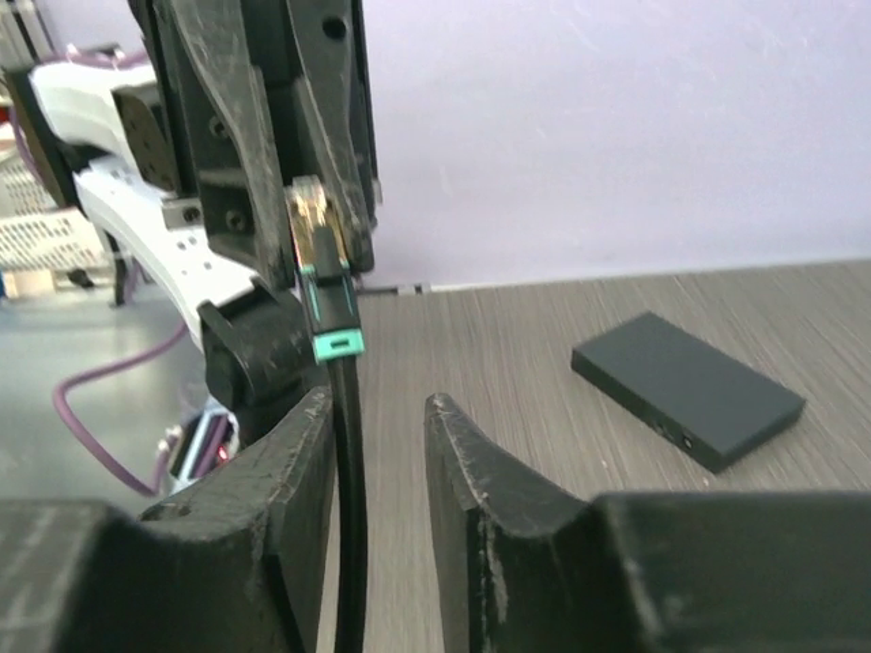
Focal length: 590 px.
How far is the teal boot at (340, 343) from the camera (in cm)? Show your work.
Real span ≈ 1.1 cm
Endpoints: (313, 348), (362, 340)
Span in the image = sqrt((362 - 313)^2 + (348 - 340)^2) = 50 px
Depth = focal length * real span / span in the image = 590 * 1.1 / 50 = 13.0 cm
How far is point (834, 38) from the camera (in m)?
0.589
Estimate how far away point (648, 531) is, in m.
0.034
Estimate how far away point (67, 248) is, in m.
0.751
